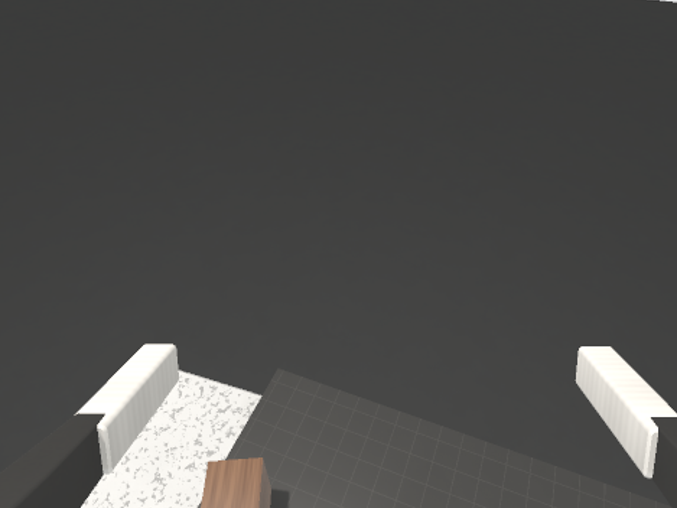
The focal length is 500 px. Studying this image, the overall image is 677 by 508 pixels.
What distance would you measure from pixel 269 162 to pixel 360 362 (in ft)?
3.361

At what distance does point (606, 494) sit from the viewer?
338 millimetres

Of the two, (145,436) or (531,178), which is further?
(531,178)

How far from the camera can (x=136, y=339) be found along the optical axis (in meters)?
1.476

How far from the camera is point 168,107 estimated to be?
2.420 metres

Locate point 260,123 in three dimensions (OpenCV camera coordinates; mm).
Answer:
(-357, -604, 2306)

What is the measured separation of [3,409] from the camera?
4.400ft

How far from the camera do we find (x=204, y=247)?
1734mm

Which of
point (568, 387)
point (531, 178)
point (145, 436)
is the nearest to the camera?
point (145, 436)

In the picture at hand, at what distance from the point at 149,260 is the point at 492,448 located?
1.524 meters

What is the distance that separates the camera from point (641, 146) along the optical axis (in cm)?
212.9

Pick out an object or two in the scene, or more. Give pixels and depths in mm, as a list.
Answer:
- block (236, 504): 299 mm

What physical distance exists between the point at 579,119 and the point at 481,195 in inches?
32.97

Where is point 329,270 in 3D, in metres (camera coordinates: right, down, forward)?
(-0.026, 0.052, 1.645)

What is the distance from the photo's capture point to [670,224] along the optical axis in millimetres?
1765

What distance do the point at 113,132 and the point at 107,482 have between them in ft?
7.208

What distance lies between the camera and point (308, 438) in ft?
1.227
